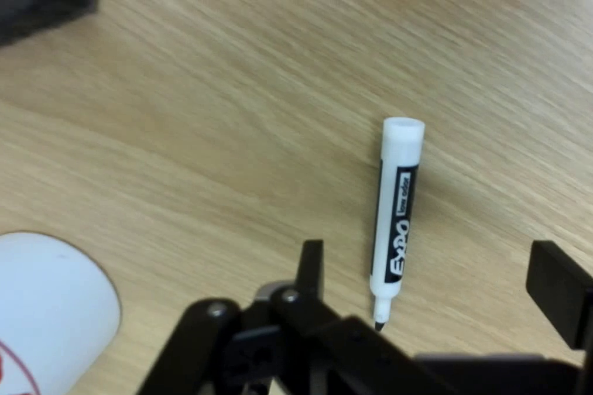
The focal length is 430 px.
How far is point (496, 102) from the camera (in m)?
0.193
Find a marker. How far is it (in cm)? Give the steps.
Position in the image: (393, 222)
Endpoints: (375, 222), (409, 225)
Size in the image = sqrt((409 - 375)**2 + (225 - 222)**2) = 34 px
True size ~ 1.7 cm
Depth = focal length * true size / size in the image = 430 * 1.7 / 34 = 21.5 cm
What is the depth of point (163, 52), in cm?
19.7
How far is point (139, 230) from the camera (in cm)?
23.9
